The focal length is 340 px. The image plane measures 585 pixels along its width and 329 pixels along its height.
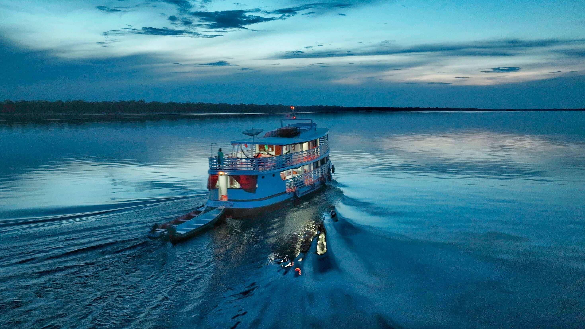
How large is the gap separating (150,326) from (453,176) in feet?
121

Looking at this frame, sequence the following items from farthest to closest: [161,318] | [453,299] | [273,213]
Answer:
[273,213]
[453,299]
[161,318]

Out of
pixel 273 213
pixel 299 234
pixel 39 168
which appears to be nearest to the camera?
pixel 299 234

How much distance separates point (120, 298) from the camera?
42.9ft

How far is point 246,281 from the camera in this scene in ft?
48.6

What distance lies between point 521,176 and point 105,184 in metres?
44.7

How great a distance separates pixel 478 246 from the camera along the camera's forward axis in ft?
64.3

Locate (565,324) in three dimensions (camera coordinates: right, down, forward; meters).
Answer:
(10.31, 6.04, 12.69)

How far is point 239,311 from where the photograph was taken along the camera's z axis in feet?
41.5

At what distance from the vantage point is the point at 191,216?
22031mm

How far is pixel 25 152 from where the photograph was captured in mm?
58938

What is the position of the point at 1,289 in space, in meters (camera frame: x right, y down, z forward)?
(-11.66, 5.01, 13.45)

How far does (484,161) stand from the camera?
49.4 metres

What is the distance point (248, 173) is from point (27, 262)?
13.1 metres

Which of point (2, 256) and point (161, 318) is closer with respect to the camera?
point (161, 318)

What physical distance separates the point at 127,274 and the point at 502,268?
1800 centimetres

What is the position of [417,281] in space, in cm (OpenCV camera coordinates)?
(589, 550, 1585)

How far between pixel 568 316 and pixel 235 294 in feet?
43.0

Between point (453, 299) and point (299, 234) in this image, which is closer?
point (453, 299)

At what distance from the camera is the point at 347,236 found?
70.9 feet

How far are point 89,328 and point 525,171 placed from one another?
46.3 m

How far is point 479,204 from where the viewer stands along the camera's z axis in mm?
27812
